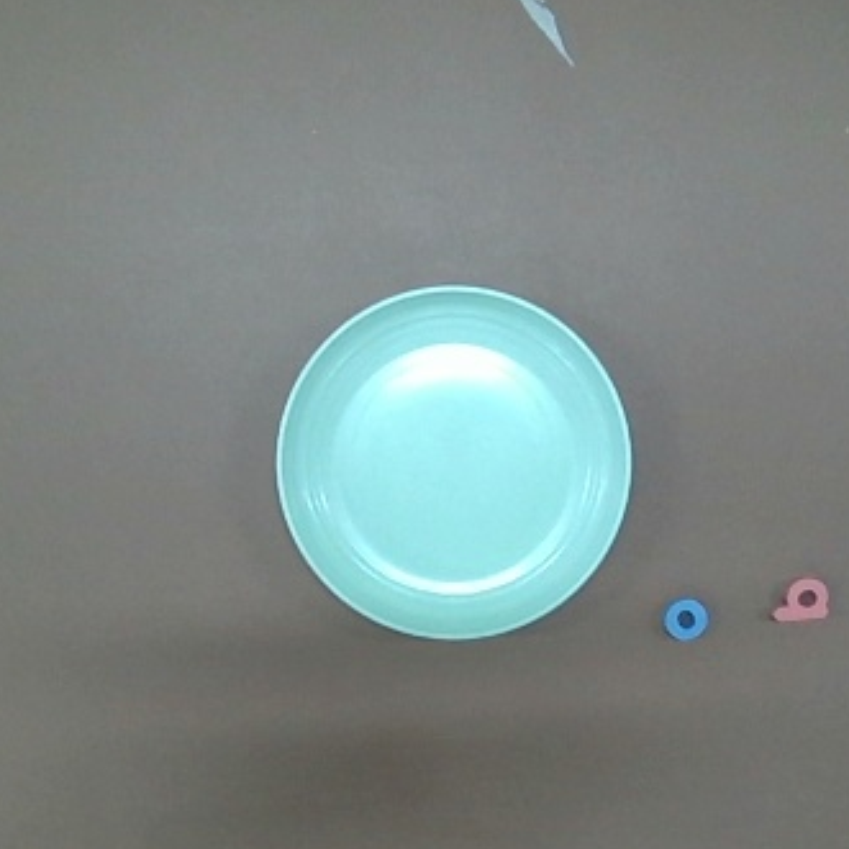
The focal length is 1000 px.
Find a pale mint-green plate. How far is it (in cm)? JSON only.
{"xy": [452, 457], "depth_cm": 57.4}
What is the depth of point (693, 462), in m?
0.58
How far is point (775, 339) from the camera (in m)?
0.57
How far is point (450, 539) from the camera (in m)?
0.58
